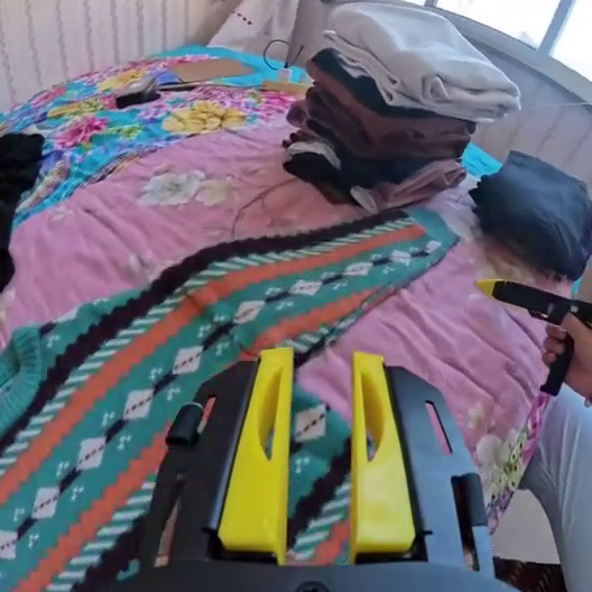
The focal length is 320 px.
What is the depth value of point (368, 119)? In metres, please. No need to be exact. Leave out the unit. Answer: 0.41
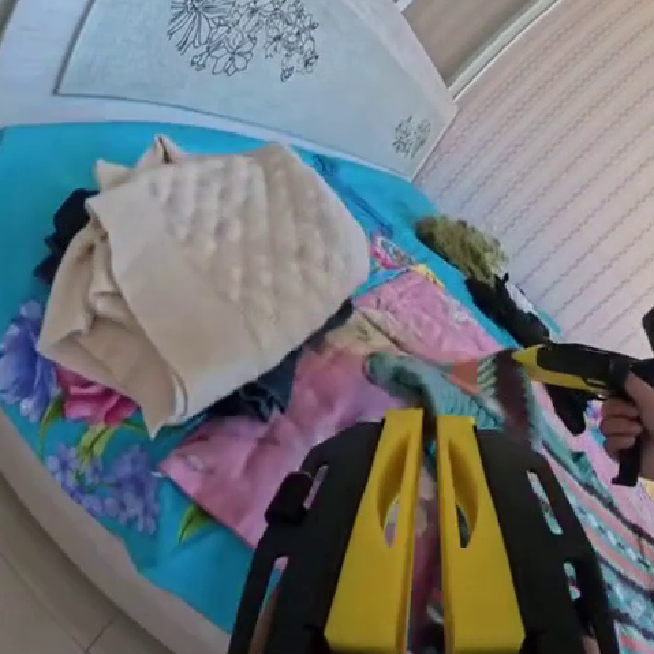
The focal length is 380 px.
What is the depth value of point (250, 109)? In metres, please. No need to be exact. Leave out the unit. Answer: 0.73
